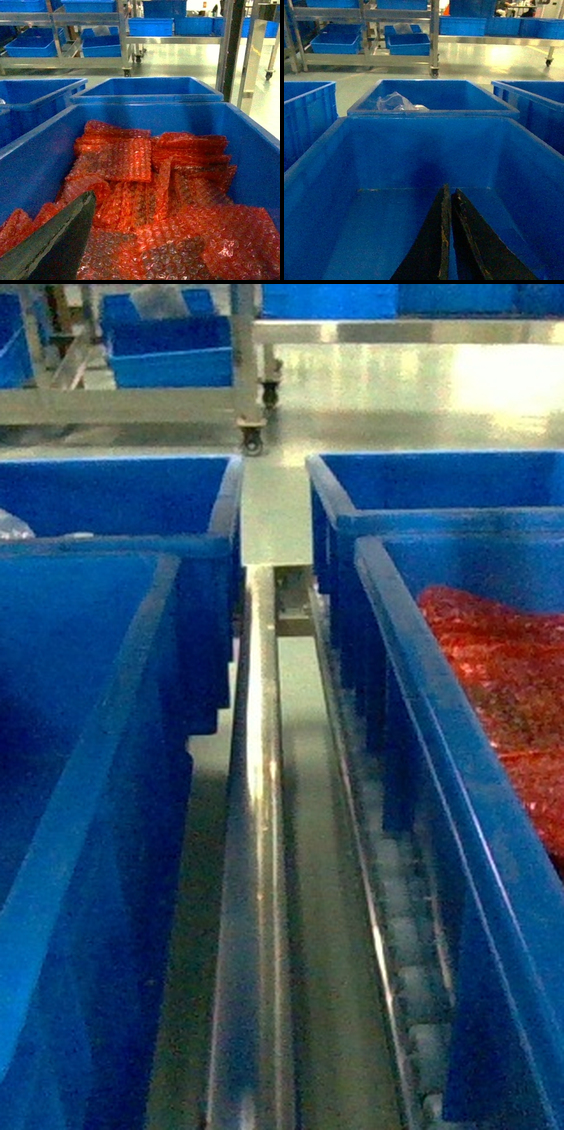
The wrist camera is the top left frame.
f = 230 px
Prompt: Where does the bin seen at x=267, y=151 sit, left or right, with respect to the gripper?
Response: Right

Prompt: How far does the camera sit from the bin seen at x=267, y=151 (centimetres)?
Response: 30.6cm

